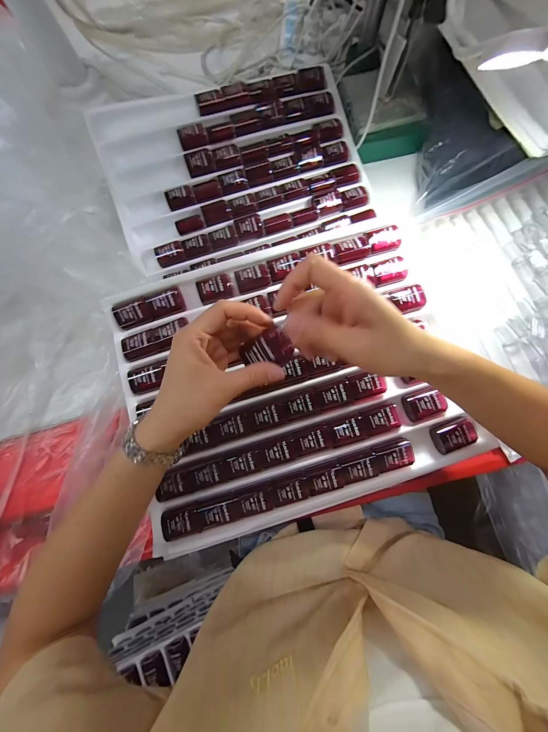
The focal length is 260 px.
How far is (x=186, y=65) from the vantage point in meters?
0.506

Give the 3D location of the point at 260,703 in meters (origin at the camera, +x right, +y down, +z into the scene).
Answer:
(-0.009, 0.231, 0.182)

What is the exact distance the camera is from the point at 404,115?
16.59 inches

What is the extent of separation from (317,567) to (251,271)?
0.353 m

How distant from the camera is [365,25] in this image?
1.382 ft

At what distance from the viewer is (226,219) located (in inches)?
16.03

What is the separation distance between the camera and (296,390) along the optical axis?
30.1 centimetres

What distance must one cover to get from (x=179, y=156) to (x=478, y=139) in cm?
47.2

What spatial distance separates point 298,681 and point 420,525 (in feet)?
1.081

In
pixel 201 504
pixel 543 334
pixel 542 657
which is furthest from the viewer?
pixel 543 334

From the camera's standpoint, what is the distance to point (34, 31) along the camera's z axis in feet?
1.136

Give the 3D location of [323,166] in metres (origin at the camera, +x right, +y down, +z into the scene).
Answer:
(0.081, -0.321, 0.428)

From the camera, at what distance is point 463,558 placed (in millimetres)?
269

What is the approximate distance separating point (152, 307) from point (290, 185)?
0.946ft

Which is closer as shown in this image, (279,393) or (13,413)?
(279,393)

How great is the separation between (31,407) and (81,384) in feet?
0.279

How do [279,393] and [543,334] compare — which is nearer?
[279,393]

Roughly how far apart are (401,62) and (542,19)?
15.1 centimetres

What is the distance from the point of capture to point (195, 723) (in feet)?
0.567

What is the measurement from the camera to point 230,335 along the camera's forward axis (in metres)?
0.230

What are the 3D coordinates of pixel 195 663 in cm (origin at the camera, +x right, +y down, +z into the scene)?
(-6.0, 22.6, 20.2)

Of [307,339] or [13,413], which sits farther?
[13,413]

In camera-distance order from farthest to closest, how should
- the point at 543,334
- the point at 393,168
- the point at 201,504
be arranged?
the point at 393,168 > the point at 543,334 > the point at 201,504
